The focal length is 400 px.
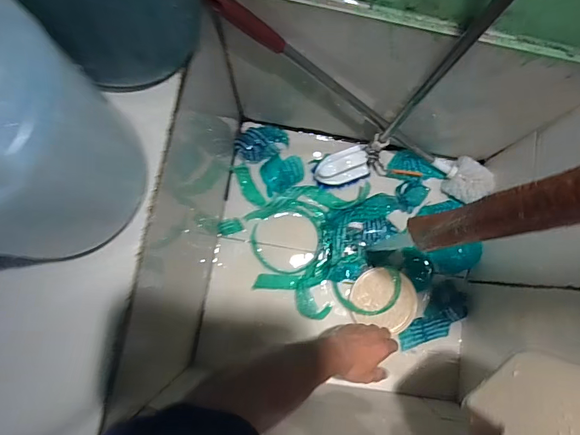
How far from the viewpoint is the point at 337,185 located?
75.9 centimetres

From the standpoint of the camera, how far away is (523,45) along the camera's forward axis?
426 millimetres

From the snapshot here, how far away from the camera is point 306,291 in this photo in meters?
0.700

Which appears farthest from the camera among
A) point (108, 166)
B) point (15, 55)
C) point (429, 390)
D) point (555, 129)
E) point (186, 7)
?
point (429, 390)

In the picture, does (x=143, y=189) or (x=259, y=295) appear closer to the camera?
(x=143, y=189)

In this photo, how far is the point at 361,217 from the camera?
29.61 inches

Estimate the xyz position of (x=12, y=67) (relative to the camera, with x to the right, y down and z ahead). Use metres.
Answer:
(-0.141, -0.077, 0.220)

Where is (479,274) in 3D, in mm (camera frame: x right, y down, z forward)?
(359, 107, 724)

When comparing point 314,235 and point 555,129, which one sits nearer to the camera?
point 555,129

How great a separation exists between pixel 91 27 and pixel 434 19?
332 mm

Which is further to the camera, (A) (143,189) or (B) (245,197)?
(B) (245,197)

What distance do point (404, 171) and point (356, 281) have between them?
222 mm

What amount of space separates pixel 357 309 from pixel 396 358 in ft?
0.382

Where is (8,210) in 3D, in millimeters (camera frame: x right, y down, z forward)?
(-152, -3, 232)

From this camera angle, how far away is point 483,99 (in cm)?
72.2

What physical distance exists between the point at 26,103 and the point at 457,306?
71.0 cm

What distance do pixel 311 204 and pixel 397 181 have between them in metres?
0.176

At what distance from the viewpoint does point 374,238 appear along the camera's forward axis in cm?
73.8

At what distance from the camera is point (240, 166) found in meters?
0.765

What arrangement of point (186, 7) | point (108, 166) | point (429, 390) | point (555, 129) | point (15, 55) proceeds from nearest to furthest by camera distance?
point (15, 55), point (108, 166), point (186, 7), point (555, 129), point (429, 390)

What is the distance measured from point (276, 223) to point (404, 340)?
32.5cm

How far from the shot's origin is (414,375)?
0.713 m

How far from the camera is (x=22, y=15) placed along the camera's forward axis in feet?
0.760
